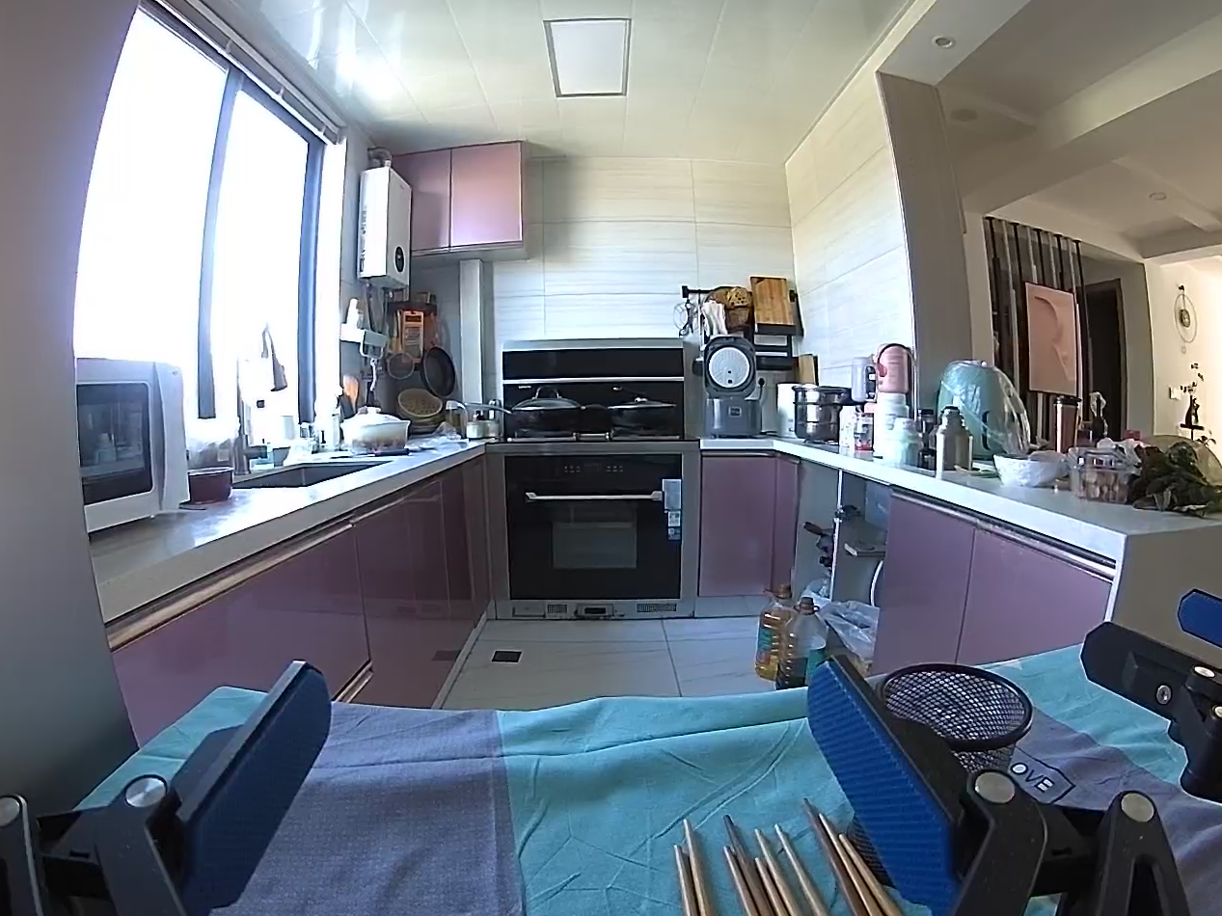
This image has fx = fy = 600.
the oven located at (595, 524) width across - 33.0 in.
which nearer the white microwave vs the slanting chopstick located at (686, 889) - The slanting chopstick.
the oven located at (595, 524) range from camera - 95.6 in.
